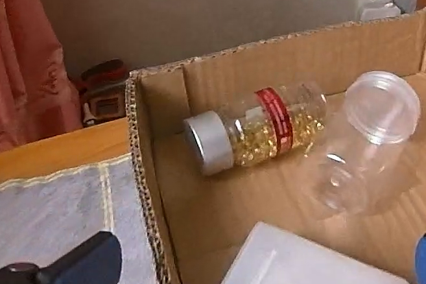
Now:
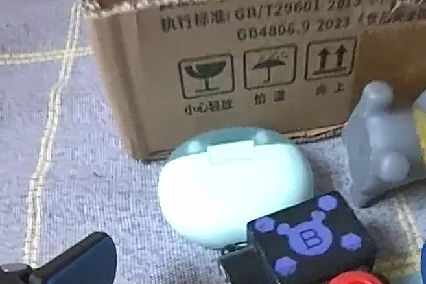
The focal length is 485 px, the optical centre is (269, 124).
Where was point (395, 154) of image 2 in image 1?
out of view
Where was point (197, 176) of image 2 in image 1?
out of view
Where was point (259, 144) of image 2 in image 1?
out of view
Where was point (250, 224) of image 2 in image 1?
out of view
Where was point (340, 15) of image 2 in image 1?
out of view
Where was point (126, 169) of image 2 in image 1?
out of view
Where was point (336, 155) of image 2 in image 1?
out of view
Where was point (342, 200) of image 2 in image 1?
out of view
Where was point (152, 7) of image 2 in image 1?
out of view
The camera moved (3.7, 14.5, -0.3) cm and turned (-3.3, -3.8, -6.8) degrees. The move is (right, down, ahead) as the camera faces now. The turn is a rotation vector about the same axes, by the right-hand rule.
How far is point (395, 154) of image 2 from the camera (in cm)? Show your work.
In image 1: out of view, so can't triangulate
Estimated depth ≈ 16.0 cm
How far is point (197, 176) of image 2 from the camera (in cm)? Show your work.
In image 1: out of view, so can't triangulate
Estimated depth ≈ 17.7 cm
